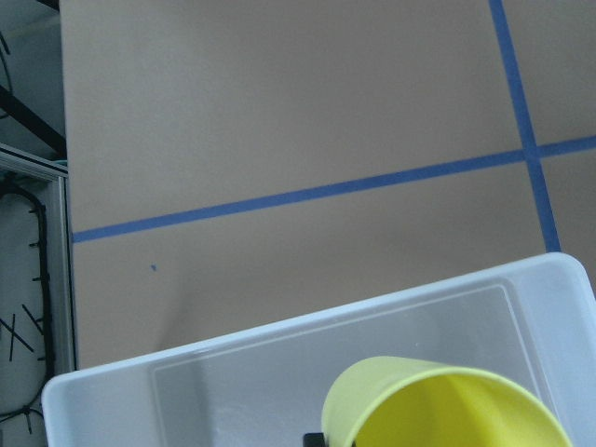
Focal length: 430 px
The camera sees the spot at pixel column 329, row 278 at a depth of 37.6 centimetres.
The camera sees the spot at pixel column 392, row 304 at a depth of 35.7 centimetres.
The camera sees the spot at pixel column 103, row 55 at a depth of 47.5 centimetres.
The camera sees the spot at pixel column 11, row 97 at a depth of 115.0 centimetres.
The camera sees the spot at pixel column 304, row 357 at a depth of 36.9 centimetres.
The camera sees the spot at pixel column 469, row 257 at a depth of 35.1 centimetres.
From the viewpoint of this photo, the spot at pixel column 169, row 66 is 45.2 centimetres away.
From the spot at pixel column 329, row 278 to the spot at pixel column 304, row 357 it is 6.9 centimetres.
